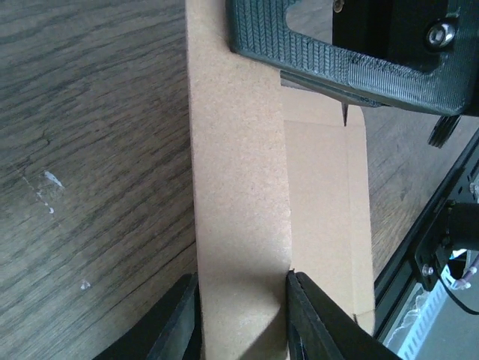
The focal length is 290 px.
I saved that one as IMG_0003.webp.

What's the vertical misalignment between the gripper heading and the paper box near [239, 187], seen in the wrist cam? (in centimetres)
up: 3.4 cm
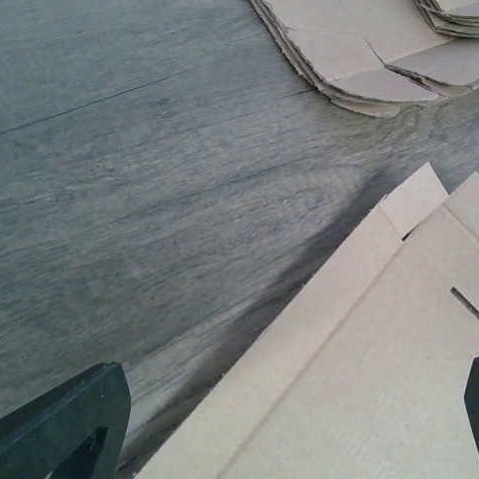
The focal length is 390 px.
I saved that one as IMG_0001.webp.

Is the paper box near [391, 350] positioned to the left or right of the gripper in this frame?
right
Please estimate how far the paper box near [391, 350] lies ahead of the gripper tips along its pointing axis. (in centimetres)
approx. 10.0 cm
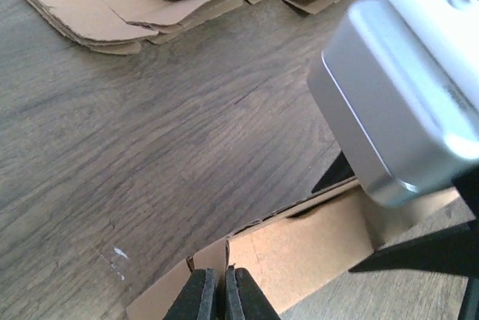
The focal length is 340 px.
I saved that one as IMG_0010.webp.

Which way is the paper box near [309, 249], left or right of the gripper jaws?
right
